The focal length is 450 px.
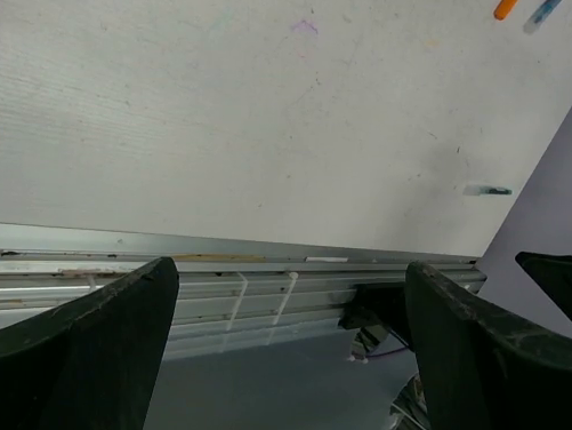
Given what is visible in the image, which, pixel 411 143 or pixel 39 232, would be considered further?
pixel 411 143

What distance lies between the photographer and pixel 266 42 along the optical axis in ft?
1.081

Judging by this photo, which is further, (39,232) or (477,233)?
(477,233)

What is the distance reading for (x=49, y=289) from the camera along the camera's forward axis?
327 mm

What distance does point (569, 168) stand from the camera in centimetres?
74.5

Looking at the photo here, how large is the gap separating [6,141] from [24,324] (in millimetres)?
209

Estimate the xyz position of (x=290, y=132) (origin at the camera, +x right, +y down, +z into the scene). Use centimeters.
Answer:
(0.4, -7.1, 38.6)

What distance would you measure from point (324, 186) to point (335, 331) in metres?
0.249

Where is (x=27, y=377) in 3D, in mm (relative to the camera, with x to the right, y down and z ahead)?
(-42, 26, 73)

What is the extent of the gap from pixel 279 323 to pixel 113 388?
42.7cm

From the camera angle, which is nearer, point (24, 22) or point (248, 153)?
point (24, 22)

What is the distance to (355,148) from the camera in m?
0.446

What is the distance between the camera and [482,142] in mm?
592

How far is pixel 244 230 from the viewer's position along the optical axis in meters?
0.412

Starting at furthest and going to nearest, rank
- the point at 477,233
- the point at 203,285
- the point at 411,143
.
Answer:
the point at 477,233, the point at 411,143, the point at 203,285

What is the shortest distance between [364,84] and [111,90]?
0.225 m

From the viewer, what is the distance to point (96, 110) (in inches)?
11.16

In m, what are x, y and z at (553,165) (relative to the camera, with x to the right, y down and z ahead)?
(0.469, -0.087, 0.762)

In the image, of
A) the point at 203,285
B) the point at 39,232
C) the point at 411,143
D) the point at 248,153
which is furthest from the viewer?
the point at 411,143

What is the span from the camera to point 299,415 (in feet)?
2.215

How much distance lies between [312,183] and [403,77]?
0.138m

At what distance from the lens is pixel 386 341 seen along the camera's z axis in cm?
72.5

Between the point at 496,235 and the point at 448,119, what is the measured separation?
40.2 cm
